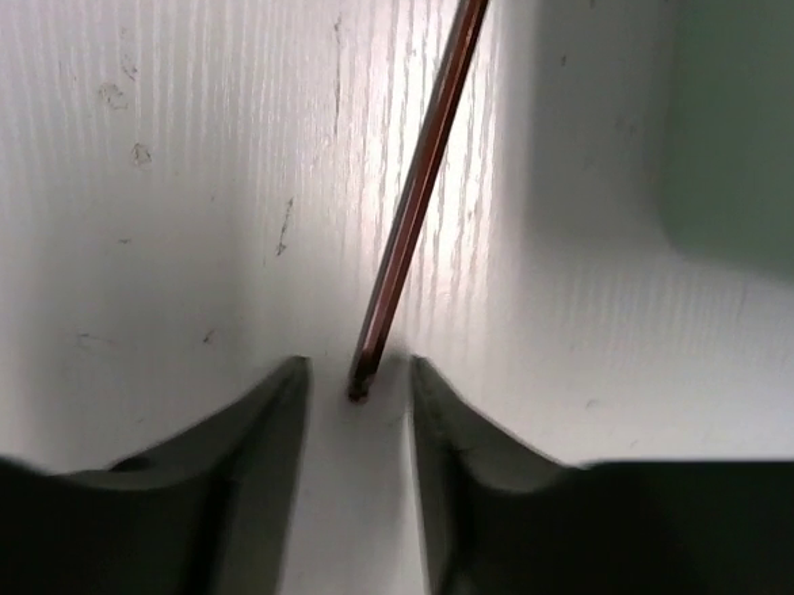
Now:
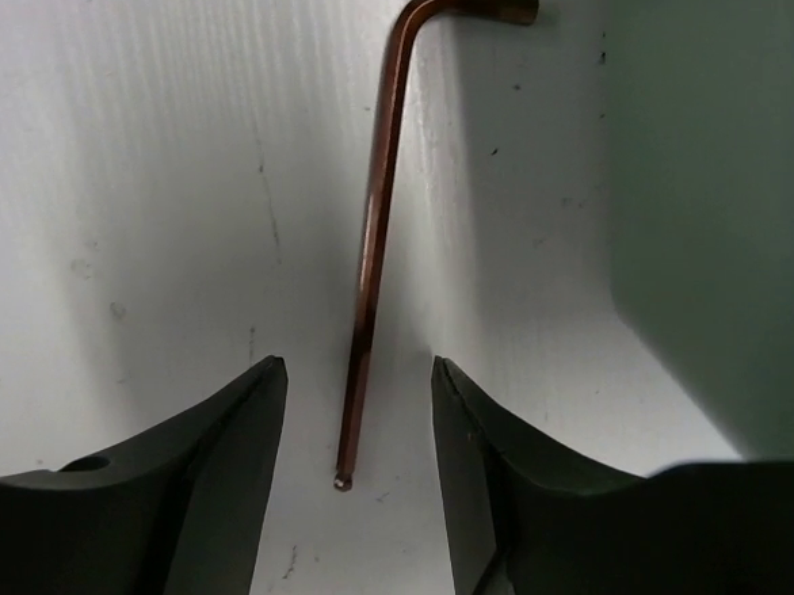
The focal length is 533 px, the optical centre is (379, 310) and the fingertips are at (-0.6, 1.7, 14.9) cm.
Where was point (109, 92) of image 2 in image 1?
out of view
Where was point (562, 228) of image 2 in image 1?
[615, 150]
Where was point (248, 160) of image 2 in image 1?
[327, 11]
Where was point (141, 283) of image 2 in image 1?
[177, 126]
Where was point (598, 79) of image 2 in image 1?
[662, 12]
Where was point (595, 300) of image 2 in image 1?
[642, 229]
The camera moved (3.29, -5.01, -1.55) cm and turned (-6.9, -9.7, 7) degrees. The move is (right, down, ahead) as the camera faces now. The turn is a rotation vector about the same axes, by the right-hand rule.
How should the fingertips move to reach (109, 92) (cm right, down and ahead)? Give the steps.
Match in image 1: out of view, so can't triangulate
Depth by eye ≈ 13.4 cm
Right of the camera = (x − centre x) × depth / focal length = (109 − 379) × 13.4 / 533 = -6.8 cm
Down from the camera = (y − centre y) × depth / focal length = (92 − 310) × 13.4 / 533 = -5.5 cm
Offset = (right, down, depth) − fingertips = (-6.8, -5.5, 13.4) − (-0.6, 1.7, 14.9) = (-6.2, -7.2, -1.5) cm
Between the fingers? no
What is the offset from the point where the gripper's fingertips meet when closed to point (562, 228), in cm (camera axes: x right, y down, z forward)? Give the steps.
Match in image 1: (615, 150)
Lens distortion: small
Corrected for the turn = (615, 150) rotated by (6.9, 9.7, -7) degrees = (719, 19)
Parallax in y = 19 − 228 = -209 px
Pixels from centre = 19 − 310 = -291 px
Depth = (focal length × move down − pixels from centre × move ahead) / parallax = (533 × (-5.01) − (-291) × (-1.55)) / (-209) = (-2670.33 − 451.05) / (-209) = -3121.38 / (-209) = 14.9 cm
Right of the camera = (x − centre x) × depth / focal length = (562 − 379) × 14.9 / 533 = 5.1 cm
Down from the camera = (y − centre y) × depth / focal length = (228 − 310) × 14.9 / 533 = -2.3 cm
Offset = (right, down, depth) − fingertips = (5.1, -2.3, 14.9) − (-0.6, 1.7, 14.9) = (5.7, -4.0, 0.0) cm
Between the fingers? no
